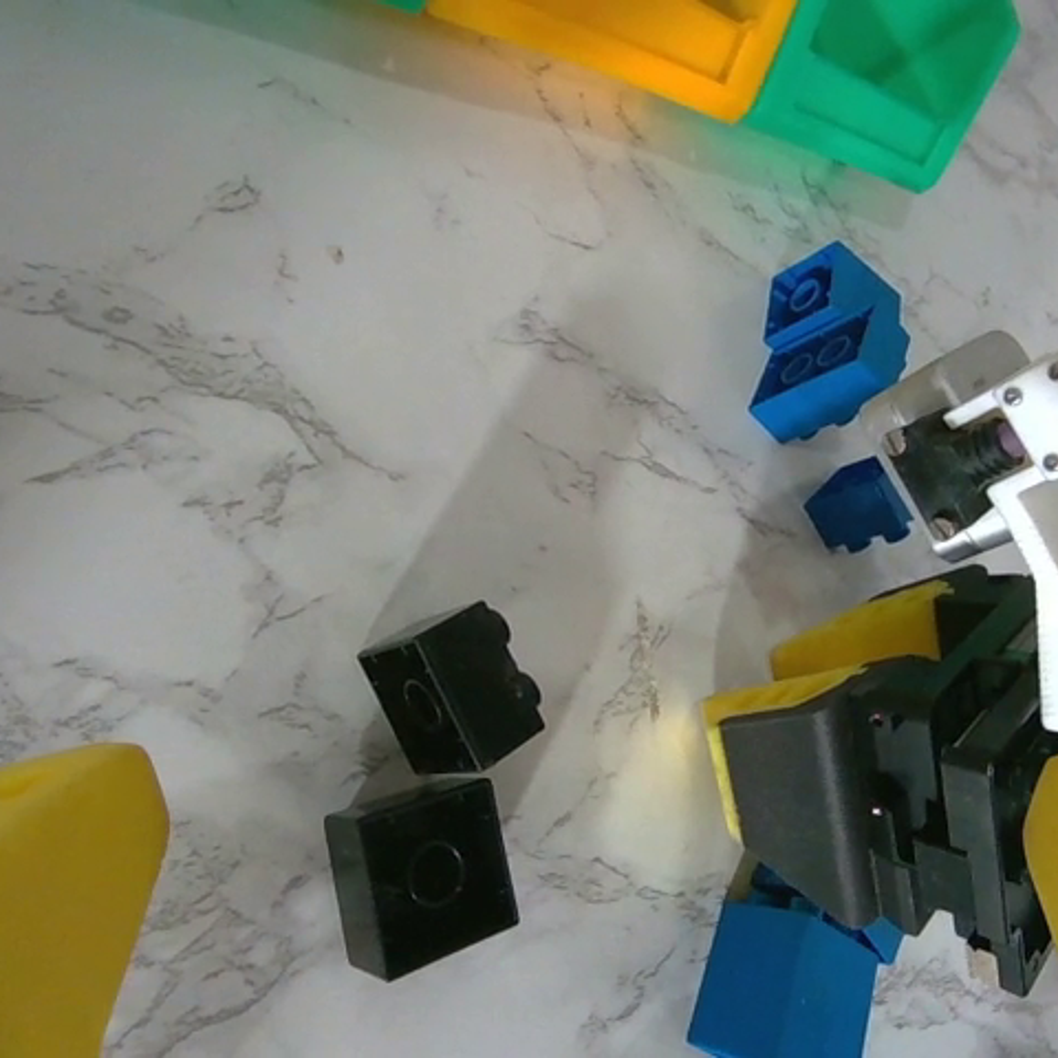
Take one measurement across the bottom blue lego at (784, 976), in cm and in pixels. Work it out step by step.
Actual size ~ 4.3 cm
Edges: (709, 951), (868, 1004)
Size in pixels = sqrt((868 - 709)**2 + (1004 - 951)**2) = 168 px
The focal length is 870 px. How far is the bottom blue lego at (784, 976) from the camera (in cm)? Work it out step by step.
Distance from the camera = focal length * actual size / size in pixels = 870 * 4.3 / 168 = 22.3 cm
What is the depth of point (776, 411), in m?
0.301
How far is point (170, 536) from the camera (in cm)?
18.2
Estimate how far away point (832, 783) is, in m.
0.191
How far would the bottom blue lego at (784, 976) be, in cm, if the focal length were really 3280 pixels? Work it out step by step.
Distance from the camera = focal length * actual size / size in pixels = 3280 * 4.3 / 168 = 84.0 cm
